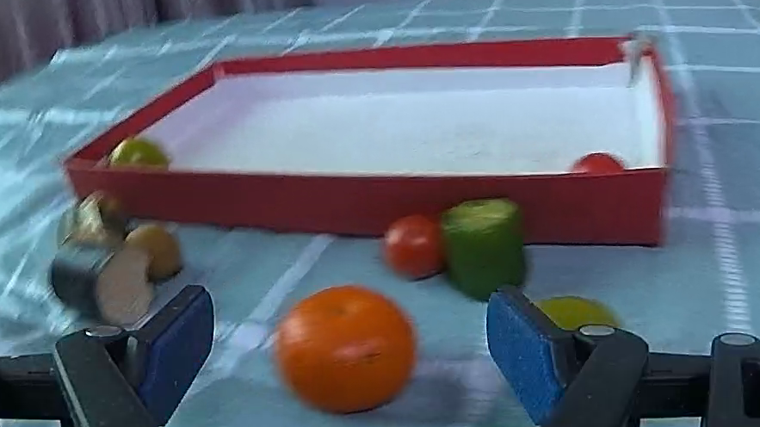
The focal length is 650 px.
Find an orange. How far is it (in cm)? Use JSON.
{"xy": [346, 350], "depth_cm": 18.5}
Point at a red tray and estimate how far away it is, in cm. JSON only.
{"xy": [359, 195], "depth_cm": 27.5}
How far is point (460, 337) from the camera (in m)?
0.218
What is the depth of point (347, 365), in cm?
18.3
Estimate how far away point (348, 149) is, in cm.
37.9
